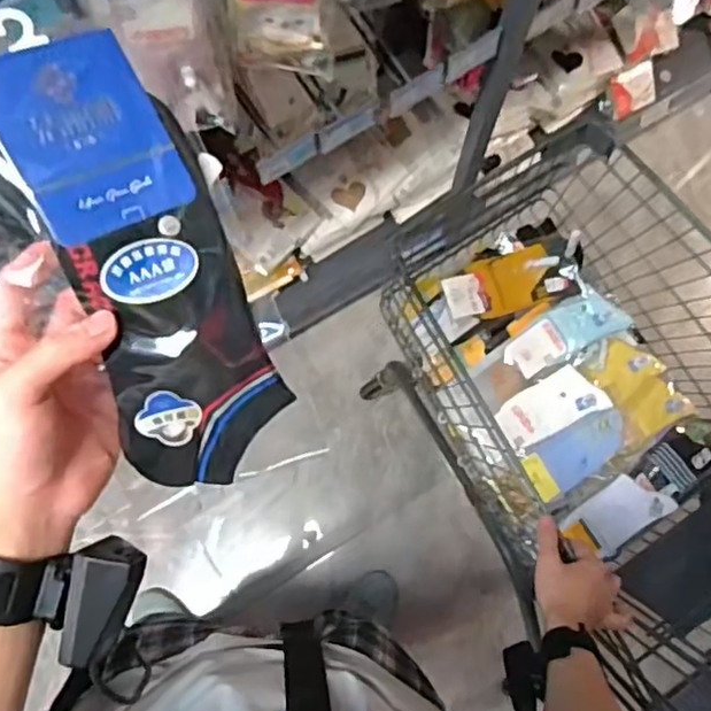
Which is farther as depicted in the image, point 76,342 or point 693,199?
point 693,199

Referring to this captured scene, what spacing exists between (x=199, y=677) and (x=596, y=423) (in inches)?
27.95

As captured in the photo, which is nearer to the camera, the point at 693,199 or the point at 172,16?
the point at 172,16

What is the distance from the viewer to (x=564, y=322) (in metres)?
1.06

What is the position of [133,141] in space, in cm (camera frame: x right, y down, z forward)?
(-10.9, -10.4, 39.6)

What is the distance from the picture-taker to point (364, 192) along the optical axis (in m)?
1.45

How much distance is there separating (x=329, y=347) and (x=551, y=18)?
0.78 metres

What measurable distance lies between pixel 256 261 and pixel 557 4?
2.292 ft

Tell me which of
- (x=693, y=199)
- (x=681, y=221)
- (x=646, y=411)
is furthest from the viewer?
(x=693, y=199)

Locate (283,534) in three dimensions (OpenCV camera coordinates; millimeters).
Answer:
(-148, 388, 1475)

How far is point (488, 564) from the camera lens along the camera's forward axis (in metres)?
1.40

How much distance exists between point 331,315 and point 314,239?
0.16m

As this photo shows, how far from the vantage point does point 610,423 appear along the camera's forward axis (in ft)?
3.33

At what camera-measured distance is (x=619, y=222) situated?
977mm

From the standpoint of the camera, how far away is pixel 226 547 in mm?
1460

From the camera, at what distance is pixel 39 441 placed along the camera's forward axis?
0.38m

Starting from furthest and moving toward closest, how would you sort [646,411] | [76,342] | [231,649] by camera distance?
[646,411]
[231,649]
[76,342]

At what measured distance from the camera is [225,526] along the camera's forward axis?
1.45m

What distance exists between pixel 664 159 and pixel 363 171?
756 millimetres

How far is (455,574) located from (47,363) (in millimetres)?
1199

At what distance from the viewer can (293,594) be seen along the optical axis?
4.685 feet

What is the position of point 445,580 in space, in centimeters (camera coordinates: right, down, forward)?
(19.3, 48.2, 141.8)

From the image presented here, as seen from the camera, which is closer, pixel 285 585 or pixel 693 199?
pixel 285 585
